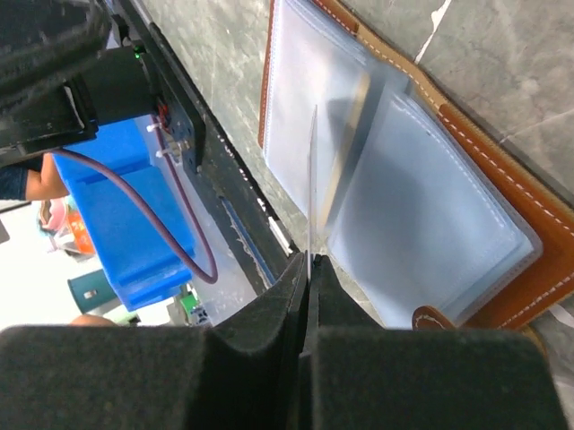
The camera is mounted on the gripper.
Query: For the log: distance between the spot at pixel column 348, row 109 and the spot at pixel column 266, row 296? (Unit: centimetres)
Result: around 7.4 cm
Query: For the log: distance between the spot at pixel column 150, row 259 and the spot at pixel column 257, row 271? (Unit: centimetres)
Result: around 24.3 cm
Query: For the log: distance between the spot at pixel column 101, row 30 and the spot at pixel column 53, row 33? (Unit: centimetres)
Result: around 1.2 cm
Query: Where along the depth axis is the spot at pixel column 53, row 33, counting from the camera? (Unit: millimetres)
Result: around 112 mm
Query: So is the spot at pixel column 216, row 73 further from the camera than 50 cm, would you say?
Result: nope
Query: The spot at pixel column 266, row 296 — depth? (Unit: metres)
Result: around 0.100 m
